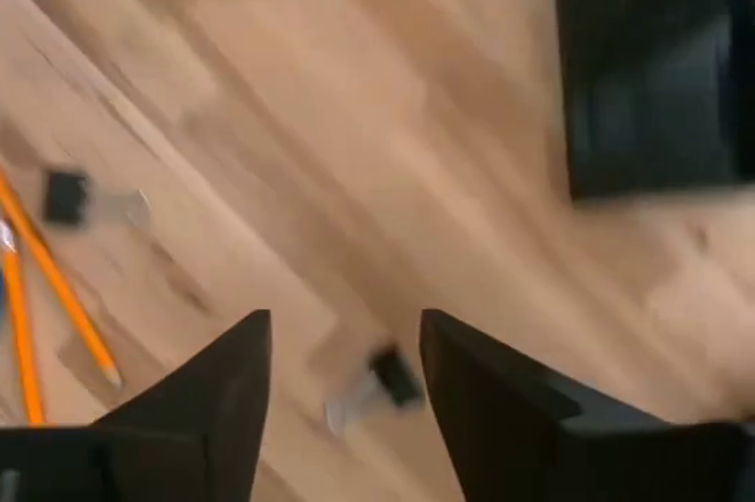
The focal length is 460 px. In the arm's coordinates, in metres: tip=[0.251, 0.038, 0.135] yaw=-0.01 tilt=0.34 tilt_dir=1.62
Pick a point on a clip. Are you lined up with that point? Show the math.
Clip: at (375, 385)
Going straight down, the gripper lands at: (333, 274)
Error right in the picture ≈ 0.025 m
Error up in the picture ≈ -0.064 m
Picture right, in the arm's axes = (cos(yaw), sin(yaw)) = (cos(-0.01), sin(-0.01)) = (1.000, -0.010)
Picture up, in the arm's axes = (-sin(yaw), cos(yaw)) = (0.010, 1.000)
Move = error right × picture right + error up × picture up = 0.025 × (1.000, -0.010) + (-0.064) × (0.010, 1.000) = (0.024, -0.064) m
Target = tip + move = (0.251, 0.038) + (0.024, -0.064) = (0.275, -0.026) m
Length of the move = √(0.024² + (-0.064)²) = 0.068 m
Lined up (within 0.02 m)? 0.068 ≥ 0.02, so no
